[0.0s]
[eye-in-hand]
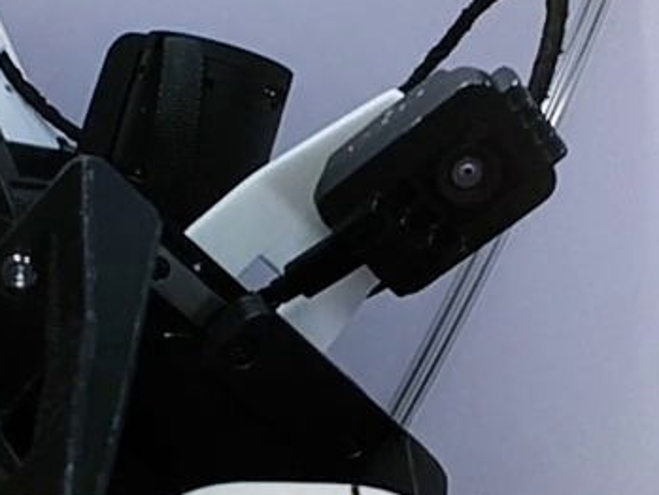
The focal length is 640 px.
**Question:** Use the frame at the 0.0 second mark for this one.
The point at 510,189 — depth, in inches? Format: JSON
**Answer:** {"result_in": 5.6}

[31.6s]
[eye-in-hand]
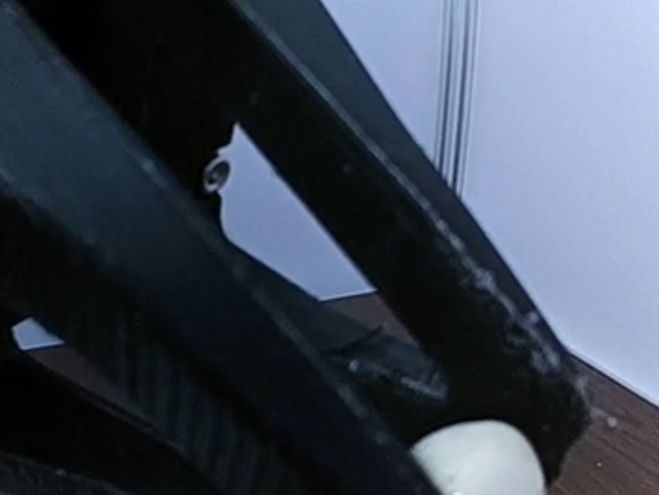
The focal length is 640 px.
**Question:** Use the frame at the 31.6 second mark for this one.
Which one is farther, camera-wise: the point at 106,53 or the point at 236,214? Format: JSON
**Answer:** {"result": "point at 236,214"}

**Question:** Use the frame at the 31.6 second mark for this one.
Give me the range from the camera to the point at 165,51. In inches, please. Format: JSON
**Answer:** {"result_in": 2.7}

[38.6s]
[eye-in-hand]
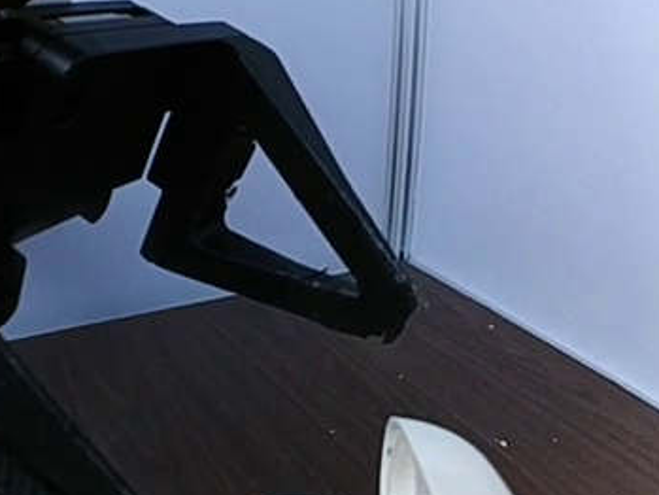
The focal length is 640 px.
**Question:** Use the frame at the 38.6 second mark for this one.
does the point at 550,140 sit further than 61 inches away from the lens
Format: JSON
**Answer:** {"result": false}

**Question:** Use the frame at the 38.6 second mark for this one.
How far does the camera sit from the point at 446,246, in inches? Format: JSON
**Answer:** {"result_in": 32.9}

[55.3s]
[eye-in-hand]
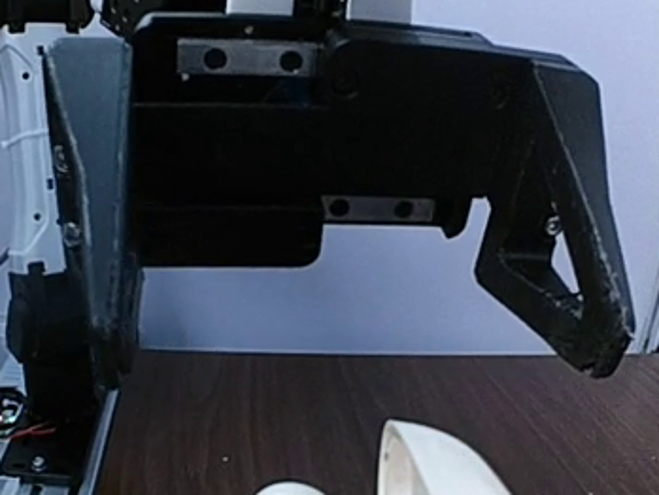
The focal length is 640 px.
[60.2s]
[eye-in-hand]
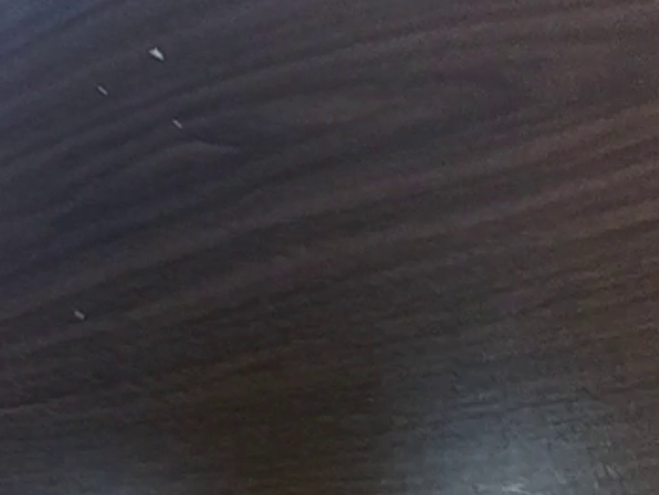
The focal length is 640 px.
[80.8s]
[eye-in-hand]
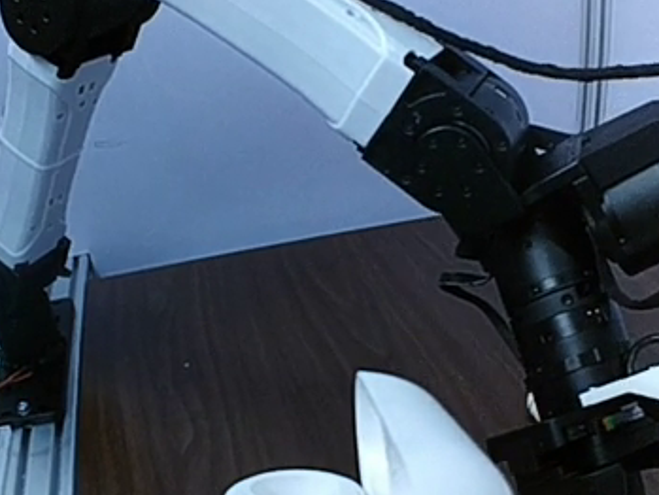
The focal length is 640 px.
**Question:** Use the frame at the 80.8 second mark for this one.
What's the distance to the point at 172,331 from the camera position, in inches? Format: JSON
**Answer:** {"result_in": 24.3}

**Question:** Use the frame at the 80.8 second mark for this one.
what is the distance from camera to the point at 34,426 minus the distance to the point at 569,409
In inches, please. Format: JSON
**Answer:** {"result_in": 8.5}

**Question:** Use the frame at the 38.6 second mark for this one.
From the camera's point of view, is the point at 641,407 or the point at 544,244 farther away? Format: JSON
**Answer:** {"result": "point at 544,244"}

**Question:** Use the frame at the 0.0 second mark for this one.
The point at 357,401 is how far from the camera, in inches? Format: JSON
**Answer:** {"result_in": 6.0}

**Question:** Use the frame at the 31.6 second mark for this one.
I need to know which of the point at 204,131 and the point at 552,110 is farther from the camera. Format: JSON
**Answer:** {"result": "point at 552,110"}

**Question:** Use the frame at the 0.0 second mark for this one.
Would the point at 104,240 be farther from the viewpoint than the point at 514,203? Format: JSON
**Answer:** {"result": false}

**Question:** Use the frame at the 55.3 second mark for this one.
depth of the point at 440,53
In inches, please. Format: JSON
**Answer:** {"result_in": 6.1}

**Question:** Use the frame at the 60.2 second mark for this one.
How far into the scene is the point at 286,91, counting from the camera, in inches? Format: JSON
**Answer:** {"result_in": 10.0}

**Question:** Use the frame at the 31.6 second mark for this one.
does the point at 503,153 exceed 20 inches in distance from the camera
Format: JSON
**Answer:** {"result": true}

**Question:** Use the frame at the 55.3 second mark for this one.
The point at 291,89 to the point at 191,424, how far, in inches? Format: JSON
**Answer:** {"result_in": 17.7}

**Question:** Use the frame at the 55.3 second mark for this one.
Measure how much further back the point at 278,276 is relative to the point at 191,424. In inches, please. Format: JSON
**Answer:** {"result_in": 6.6}

